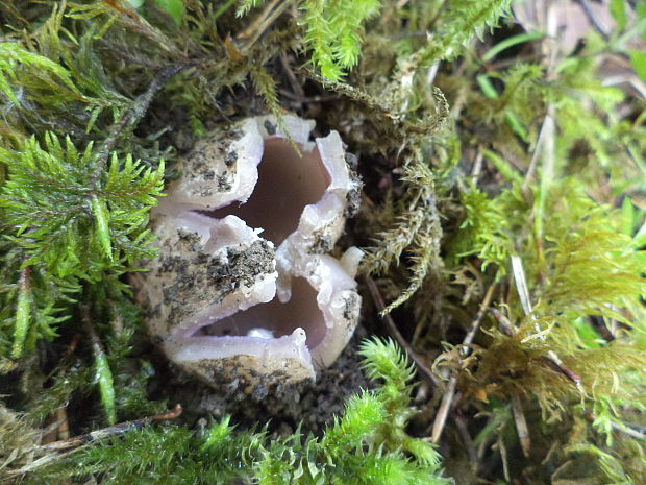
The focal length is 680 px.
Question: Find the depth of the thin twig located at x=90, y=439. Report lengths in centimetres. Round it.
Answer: 15

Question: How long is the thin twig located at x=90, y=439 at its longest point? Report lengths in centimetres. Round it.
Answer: 4

